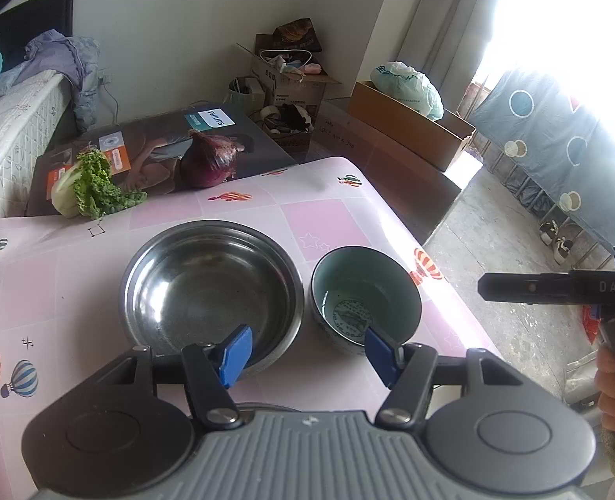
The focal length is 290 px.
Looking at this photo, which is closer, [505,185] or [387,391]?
[387,391]

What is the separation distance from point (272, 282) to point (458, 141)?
0.712 metres

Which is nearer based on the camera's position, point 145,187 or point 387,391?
point 387,391

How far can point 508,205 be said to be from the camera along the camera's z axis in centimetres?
172.9

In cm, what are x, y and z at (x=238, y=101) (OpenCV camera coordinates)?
(-35.4, -76.4, 133.5)

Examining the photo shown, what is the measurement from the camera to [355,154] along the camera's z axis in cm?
95.3

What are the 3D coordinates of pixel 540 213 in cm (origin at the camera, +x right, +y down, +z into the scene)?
(178.8, -30.2, 170.8)

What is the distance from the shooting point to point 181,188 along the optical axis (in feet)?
1.514

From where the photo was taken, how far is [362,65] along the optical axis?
1.165 m

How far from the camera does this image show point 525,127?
1585mm

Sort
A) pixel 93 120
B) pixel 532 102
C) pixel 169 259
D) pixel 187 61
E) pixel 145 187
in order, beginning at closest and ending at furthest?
pixel 169 259, pixel 145 187, pixel 93 120, pixel 187 61, pixel 532 102

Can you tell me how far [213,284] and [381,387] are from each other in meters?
0.202

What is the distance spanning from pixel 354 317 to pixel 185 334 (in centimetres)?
17.4

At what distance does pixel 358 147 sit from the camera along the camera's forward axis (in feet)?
3.053

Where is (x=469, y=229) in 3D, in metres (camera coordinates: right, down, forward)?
(0.848, -0.118, 1.368)

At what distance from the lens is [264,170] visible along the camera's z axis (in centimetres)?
53.4

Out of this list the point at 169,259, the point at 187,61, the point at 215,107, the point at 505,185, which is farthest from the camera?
the point at 505,185

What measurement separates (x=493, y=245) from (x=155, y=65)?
2049 millimetres

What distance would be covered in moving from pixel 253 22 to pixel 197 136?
4.421ft

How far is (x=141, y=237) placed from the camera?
0.314 meters

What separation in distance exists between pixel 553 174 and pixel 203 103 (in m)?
2.407

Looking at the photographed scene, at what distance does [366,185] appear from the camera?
0.512m

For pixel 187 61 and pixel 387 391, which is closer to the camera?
pixel 387 391
